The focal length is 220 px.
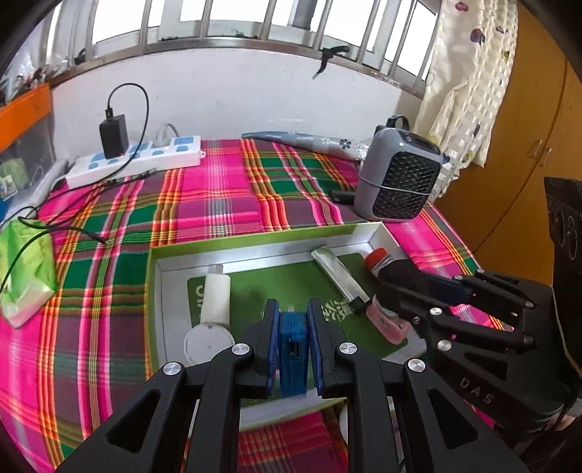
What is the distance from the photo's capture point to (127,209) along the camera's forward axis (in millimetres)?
230

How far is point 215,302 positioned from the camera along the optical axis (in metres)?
0.145

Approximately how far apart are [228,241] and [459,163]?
99.0cm

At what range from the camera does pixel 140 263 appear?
0.185m

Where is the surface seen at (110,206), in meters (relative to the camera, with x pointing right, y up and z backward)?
(-0.242, 0.055, -0.226)

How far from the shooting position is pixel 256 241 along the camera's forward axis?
0.198 m

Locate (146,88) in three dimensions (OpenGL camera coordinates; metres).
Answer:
(-0.314, 0.345, -0.319)

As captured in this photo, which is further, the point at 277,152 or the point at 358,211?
the point at 277,152

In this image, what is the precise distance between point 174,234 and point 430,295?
246 millimetres

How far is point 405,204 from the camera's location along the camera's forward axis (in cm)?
27.0

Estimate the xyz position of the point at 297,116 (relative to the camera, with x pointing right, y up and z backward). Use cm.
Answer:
(1.8, 34.6, -52.1)

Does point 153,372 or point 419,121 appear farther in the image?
point 419,121

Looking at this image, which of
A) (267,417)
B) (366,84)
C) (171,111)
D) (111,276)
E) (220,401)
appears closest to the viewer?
(220,401)

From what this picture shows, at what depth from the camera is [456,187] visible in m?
0.811

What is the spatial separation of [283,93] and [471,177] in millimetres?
879

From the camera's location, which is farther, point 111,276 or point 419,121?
point 419,121

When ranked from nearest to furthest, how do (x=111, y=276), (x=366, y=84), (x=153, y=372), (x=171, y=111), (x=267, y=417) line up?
(x=153, y=372) → (x=267, y=417) → (x=111, y=276) → (x=171, y=111) → (x=366, y=84)

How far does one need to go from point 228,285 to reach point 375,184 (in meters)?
0.202

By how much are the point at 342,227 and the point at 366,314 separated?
0.091 m

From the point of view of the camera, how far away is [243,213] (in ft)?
0.834

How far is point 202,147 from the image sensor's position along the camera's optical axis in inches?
14.17

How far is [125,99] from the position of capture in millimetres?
309

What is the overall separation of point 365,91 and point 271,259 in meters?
0.604
